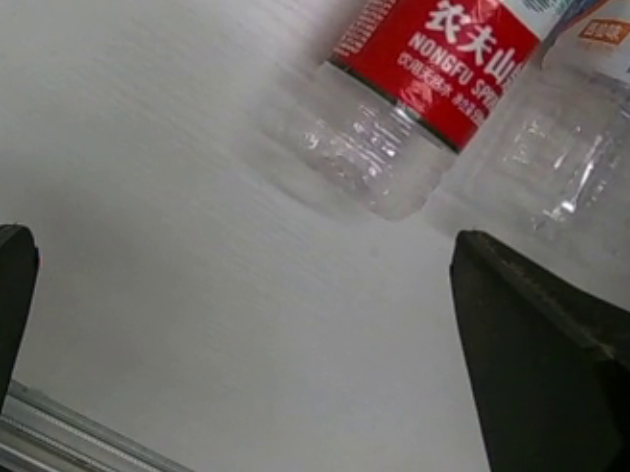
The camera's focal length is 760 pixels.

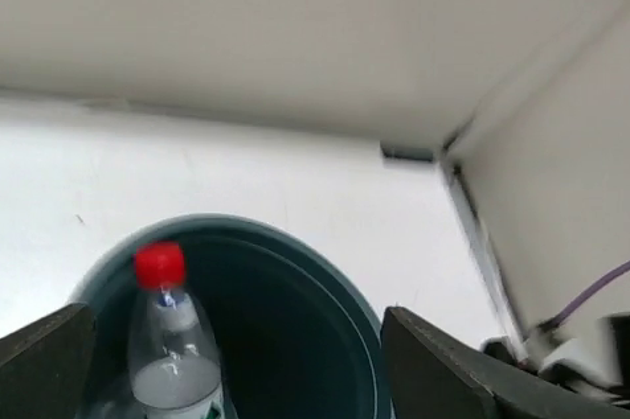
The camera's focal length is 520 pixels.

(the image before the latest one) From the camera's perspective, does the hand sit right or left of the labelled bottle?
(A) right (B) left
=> (B)
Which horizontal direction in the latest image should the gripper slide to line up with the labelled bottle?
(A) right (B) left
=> (B)
